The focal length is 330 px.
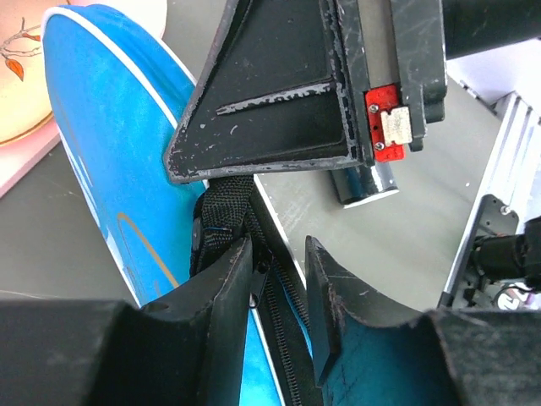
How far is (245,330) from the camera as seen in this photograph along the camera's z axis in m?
0.125

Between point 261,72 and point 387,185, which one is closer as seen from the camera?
point 261,72

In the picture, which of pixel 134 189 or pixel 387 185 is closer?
pixel 134 189

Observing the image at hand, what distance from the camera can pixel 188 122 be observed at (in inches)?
4.85

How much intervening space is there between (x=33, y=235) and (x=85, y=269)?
0.055 m

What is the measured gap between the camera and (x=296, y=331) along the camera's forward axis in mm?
146

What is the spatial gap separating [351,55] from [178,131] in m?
0.072

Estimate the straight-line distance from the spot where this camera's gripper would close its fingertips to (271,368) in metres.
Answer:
0.057

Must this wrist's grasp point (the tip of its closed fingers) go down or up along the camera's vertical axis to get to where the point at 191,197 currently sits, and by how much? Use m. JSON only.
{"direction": "up", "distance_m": 0.022}

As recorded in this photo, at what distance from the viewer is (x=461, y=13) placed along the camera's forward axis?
0.271 feet

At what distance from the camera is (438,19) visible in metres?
0.071

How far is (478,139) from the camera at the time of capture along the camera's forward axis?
53.0cm

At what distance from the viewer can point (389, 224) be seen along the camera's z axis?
437mm

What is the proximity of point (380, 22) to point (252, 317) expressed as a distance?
12.2 cm

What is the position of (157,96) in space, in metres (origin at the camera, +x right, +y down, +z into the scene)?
(-0.046, -0.042, 0.129)

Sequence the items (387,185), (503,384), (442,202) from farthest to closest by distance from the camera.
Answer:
(442,202), (387,185), (503,384)

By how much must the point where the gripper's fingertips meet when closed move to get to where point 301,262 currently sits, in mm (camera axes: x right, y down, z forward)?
(30, 49, 235)

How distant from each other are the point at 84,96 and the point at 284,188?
27.0cm

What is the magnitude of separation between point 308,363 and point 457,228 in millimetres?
415

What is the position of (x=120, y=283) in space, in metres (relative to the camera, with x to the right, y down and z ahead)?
(-0.149, 0.077, 0.316)

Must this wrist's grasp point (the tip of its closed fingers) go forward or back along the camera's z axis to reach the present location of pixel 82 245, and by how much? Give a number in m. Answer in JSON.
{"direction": "forward", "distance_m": 0.163}

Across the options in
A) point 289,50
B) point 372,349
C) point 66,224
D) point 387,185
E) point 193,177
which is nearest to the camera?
point 372,349

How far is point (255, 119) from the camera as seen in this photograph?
116 mm

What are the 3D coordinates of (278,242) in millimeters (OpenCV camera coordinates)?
(2, 16, 140)

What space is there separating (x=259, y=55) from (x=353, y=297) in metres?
0.081

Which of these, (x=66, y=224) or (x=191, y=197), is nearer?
(x=191, y=197)

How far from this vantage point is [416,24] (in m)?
0.073
